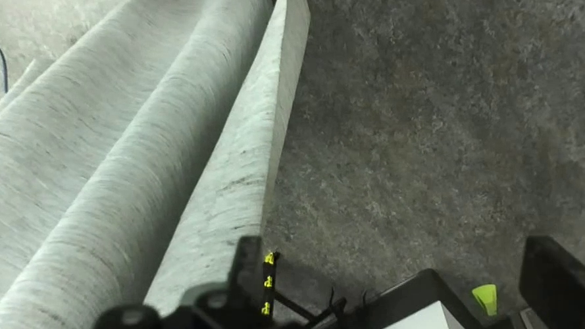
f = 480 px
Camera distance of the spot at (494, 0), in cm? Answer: Close to 127.9cm.
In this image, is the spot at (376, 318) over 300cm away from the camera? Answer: No
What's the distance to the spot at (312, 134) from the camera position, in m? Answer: 1.502m, roughly.
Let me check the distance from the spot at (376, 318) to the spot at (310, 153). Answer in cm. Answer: Roughly 71.3cm.
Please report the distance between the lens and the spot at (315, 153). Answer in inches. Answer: 60.6in from the camera.
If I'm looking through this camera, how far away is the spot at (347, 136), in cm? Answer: 150.2cm.
